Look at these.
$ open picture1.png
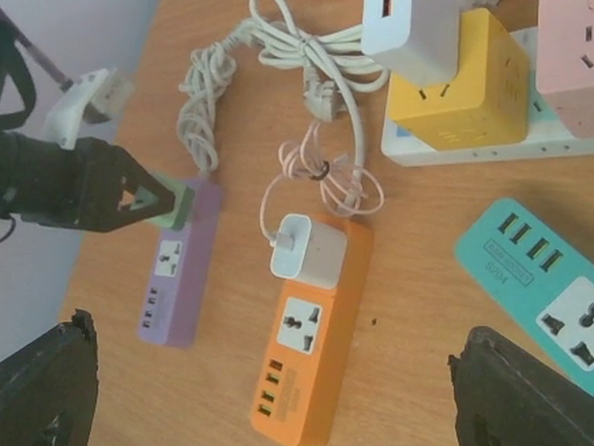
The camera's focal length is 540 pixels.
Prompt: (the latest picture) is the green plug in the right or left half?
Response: left

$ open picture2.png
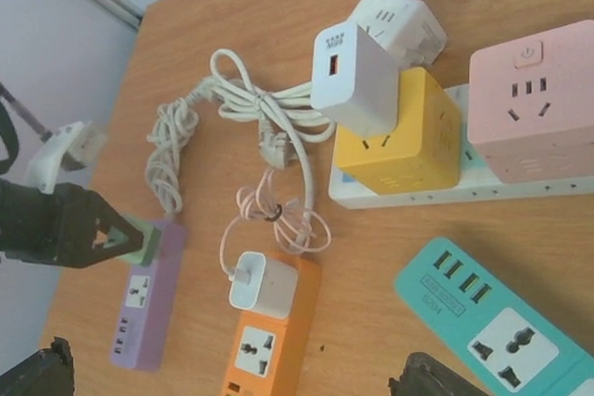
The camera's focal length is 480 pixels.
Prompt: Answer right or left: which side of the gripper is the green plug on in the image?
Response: left

